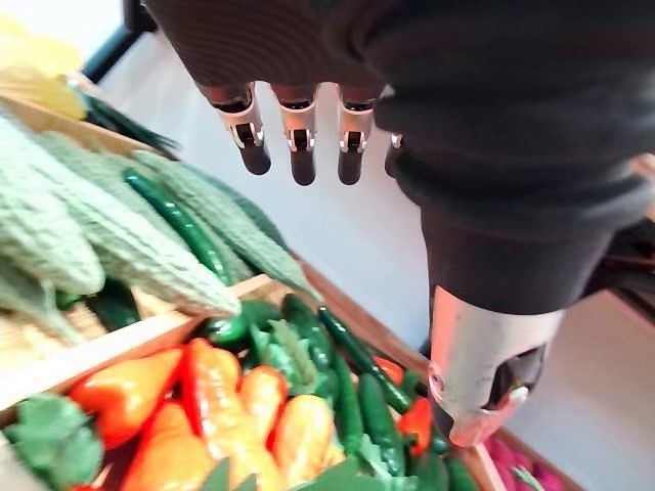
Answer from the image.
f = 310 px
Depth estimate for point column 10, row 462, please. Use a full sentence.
The depth of point column 10, row 462 is 11.5cm.
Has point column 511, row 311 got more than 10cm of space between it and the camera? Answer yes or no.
no
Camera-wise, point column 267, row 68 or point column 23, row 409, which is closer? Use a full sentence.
Weighing point column 267, row 68 against point column 23, row 409 for camera distance, the nearer is point column 267, row 68.
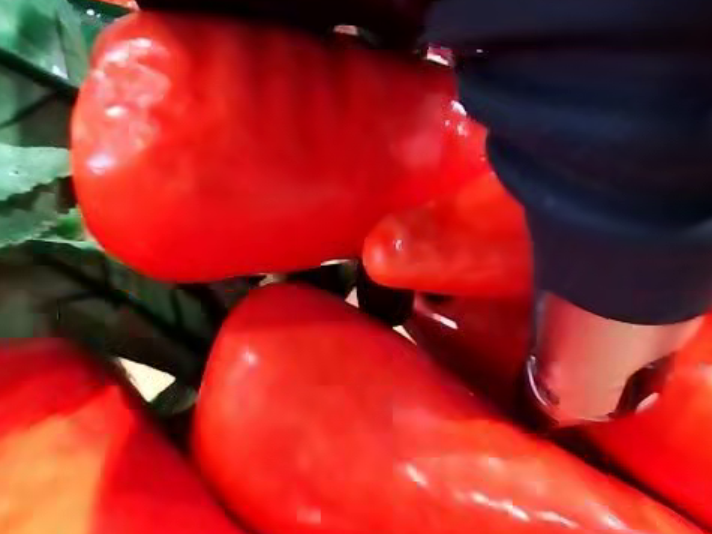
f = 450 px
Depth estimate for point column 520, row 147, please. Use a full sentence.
The depth of point column 520, row 147 is 5.9cm.
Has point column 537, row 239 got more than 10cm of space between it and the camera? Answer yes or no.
no
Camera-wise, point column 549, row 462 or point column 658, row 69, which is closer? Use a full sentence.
Weighing point column 549, row 462 against point column 658, row 69 for camera distance, the nearer is point column 658, row 69.
